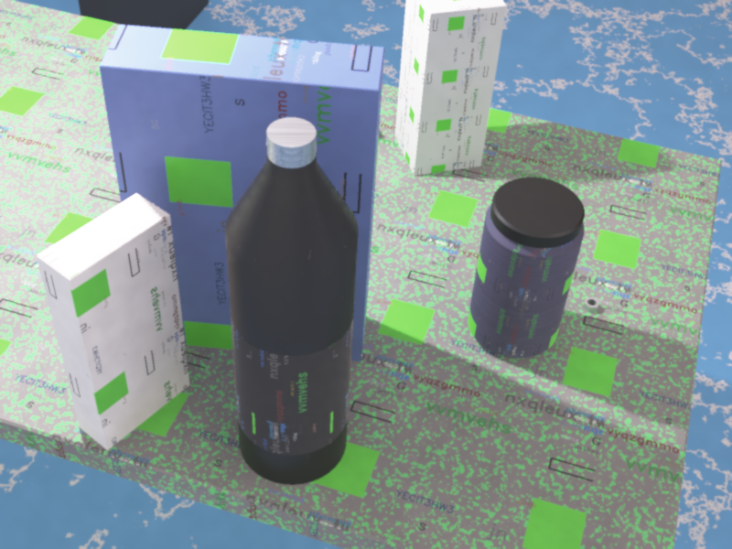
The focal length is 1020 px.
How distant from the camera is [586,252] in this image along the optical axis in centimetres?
101.3

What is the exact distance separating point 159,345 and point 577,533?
357 millimetres

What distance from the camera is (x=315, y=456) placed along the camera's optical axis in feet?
2.570

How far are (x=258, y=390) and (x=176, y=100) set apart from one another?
0.702ft

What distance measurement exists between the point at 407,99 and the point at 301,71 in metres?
0.369

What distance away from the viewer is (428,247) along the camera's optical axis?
100.7cm

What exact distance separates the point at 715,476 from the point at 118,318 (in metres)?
1.167

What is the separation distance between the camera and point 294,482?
0.801 meters

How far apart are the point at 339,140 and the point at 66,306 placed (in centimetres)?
22.5

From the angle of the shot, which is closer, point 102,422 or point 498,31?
point 102,422

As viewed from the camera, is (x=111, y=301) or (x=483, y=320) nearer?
(x=111, y=301)

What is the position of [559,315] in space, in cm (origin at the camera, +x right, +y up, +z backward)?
(16.8, -3.5, -88.5)

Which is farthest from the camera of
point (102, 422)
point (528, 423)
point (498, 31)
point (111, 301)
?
point (498, 31)

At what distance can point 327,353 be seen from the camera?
705mm

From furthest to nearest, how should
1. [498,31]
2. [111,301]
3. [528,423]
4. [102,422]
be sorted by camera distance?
[498,31] > [528,423] > [102,422] > [111,301]

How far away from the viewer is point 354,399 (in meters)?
0.867

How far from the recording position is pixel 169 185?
2.534 ft

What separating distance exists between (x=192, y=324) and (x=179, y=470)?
13.4 centimetres

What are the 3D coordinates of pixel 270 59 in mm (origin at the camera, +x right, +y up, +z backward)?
(-67, 151, -717)

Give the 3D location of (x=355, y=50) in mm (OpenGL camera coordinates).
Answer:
(-8, 161, -731)

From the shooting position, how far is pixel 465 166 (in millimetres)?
1096

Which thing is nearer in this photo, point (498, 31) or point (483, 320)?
point (483, 320)

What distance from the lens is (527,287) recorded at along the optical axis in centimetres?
83.9
